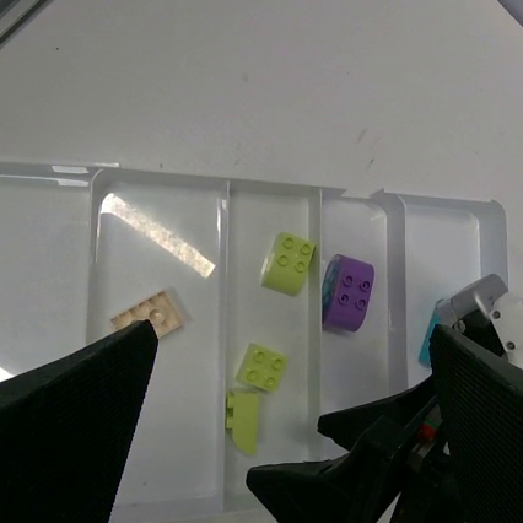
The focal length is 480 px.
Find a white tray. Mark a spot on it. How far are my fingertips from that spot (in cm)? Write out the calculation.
Where the fingertips would meet: at (291, 331), depth ≈ 14.9 cm
White tray: at (37, 252), depth ≈ 37.4 cm
Ahead = object depth − fingertip depth = 37.4 − 14.9 = 22.5 cm
Right of the fingertips ≈ -20.8 cm
Down from the fingertips ≈ -3.5 cm
Straight-line distance = √(ahead² + right² + down²) = √(22.5² + (-20.8)² + (-3.5)²) = 30.8 cm
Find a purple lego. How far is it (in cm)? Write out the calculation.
Pixel: (349, 280)
Opposite edges: (338, 328), (353, 259)
Apparent size = √((353 − 338)² + (328 − 259)²) = 71 px
Physical size ≈ 6.1 cm
Depth = focal length × physical size ÷ apparent size = 480 × 6.1 ÷ 71 = 41.2 cm
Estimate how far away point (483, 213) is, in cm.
49.2
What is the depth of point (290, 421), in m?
0.42
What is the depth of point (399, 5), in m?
0.50
